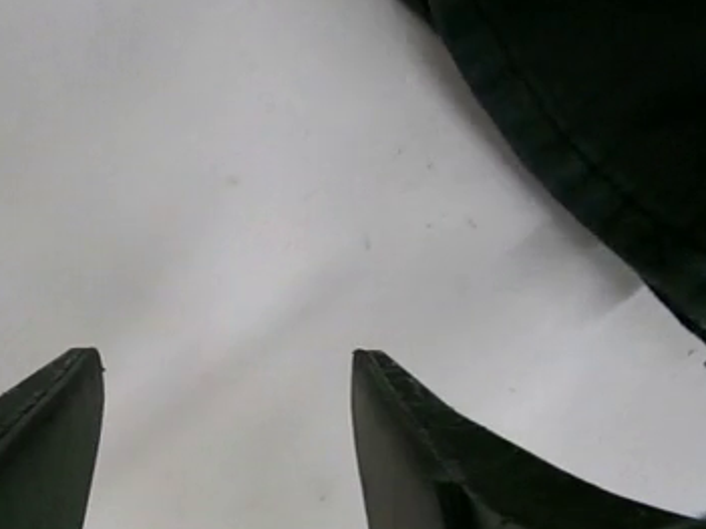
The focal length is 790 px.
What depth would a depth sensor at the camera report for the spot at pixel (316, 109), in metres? 0.235
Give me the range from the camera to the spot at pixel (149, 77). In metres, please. 0.234
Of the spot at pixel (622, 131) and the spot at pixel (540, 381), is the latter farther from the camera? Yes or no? yes
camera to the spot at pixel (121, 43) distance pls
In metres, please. 0.232
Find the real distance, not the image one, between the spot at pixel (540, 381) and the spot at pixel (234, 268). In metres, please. 0.101
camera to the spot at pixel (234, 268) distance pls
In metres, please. 0.247
